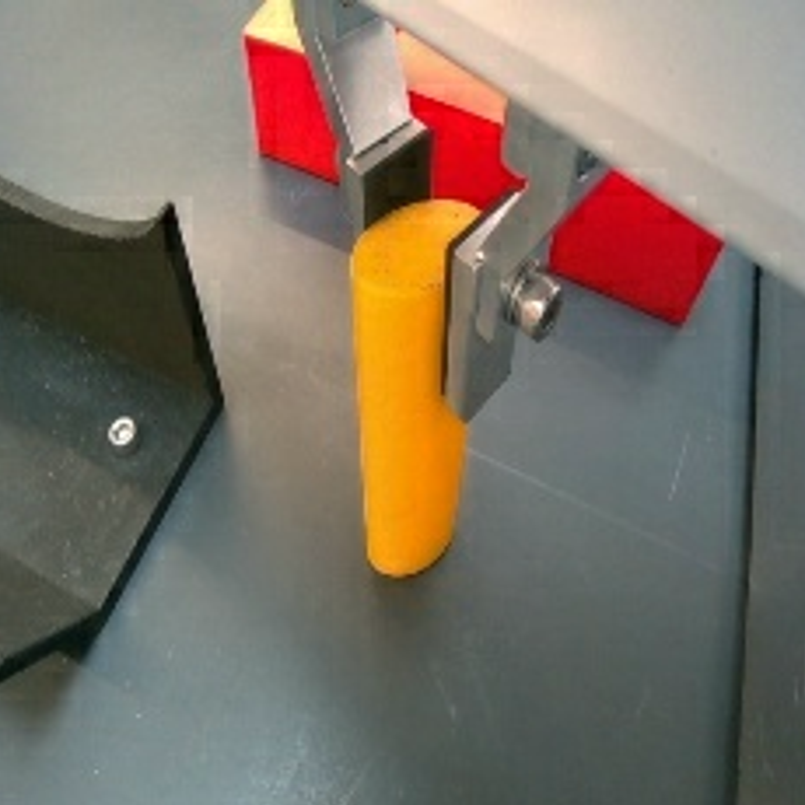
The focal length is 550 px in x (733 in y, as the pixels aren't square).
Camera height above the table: 185 mm
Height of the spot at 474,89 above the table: 50 mm
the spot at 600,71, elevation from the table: 149 mm
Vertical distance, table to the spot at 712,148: 149 mm
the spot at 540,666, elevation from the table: 0 mm
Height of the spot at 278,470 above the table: 0 mm
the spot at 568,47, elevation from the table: 149 mm
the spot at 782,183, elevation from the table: 149 mm
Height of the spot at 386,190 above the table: 91 mm
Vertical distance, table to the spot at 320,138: 18 mm
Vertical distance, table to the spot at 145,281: 51 mm
